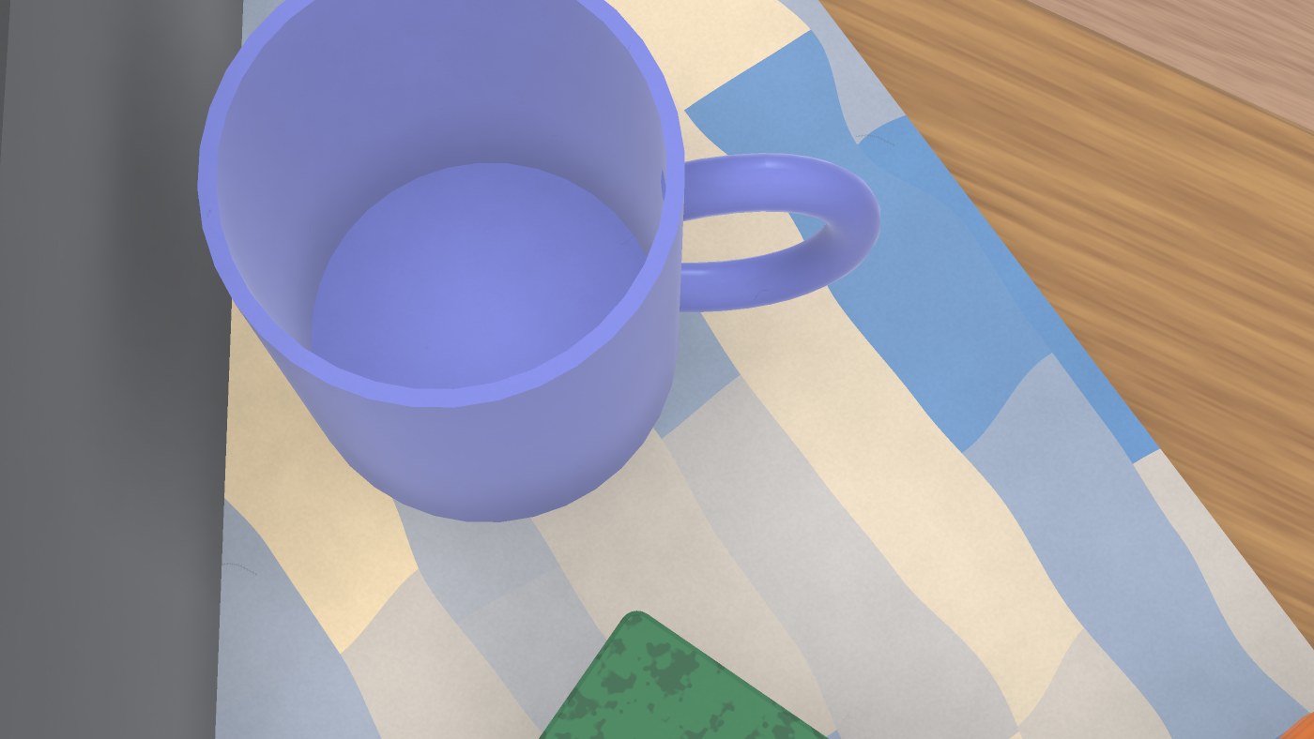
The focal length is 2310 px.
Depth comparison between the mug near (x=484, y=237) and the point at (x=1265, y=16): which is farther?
point at (x=1265, y=16)

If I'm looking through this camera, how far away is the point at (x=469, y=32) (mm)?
414

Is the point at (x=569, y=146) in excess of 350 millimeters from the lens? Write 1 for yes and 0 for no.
1

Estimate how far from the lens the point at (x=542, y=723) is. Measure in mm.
463

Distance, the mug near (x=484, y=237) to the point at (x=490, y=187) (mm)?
11

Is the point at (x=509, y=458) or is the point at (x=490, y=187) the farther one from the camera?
point at (x=490, y=187)

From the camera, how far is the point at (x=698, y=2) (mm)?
499

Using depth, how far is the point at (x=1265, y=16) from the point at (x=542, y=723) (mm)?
814

